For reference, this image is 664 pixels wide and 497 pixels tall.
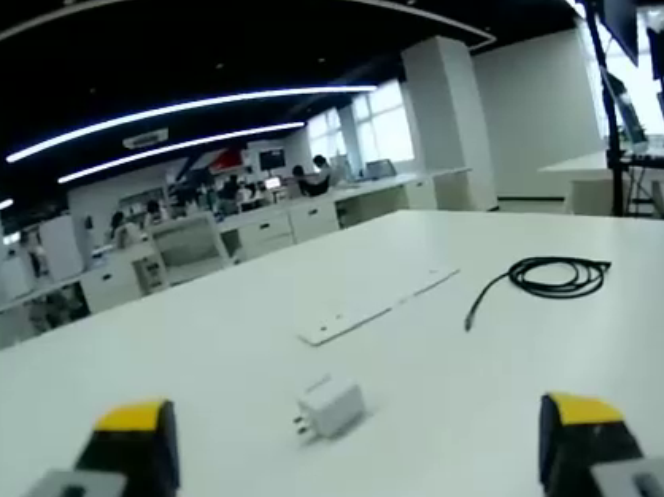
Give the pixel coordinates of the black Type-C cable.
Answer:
[548, 278]

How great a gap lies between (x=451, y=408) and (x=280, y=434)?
0.153m

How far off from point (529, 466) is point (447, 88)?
14.882 feet

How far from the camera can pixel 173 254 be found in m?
1.854

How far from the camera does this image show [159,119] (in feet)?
15.264

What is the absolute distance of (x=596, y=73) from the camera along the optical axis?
3050 millimetres

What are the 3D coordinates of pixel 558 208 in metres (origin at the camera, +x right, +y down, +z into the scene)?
(3.301, -0.587, 4.066)

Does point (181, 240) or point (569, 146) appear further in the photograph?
point (569, 146)

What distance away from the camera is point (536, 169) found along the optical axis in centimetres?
448.1

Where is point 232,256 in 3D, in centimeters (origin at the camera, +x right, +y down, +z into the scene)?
(-70.3, 5.6, 229.7)

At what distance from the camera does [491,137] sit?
5.026 m

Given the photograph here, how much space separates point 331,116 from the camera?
5964 millimetres

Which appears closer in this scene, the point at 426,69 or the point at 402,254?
the point at 402,254

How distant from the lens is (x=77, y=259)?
1.751 meters

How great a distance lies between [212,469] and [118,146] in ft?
20.834

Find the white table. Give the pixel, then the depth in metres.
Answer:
(474,408), 0.239 metres

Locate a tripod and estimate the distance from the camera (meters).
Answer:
(617, 161), 0.683 meters

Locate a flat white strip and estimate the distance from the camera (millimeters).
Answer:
(375, 307), 493 millimeters

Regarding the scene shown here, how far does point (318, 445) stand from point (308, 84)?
573.0cm

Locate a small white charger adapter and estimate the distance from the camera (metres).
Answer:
[332,407], 0.250 metres

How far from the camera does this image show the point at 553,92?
12.375 ft
